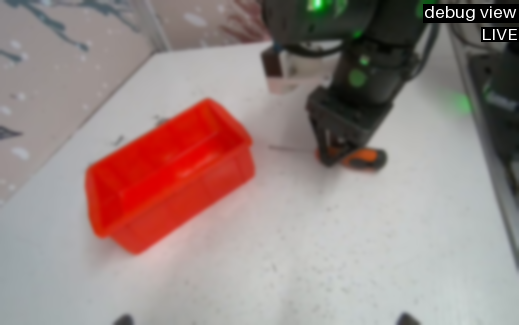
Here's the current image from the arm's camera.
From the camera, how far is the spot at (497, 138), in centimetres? 28.5cm
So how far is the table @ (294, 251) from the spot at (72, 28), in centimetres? 64.9cm
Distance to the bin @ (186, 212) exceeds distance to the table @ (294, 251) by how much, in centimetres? 4.7cm
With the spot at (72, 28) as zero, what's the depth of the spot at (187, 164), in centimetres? -19.4cm
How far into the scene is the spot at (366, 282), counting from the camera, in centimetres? 22.7cm
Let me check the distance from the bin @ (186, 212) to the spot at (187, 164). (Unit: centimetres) 9.5cm
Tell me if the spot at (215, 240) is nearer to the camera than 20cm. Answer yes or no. No
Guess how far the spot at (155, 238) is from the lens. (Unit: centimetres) 30.3cm
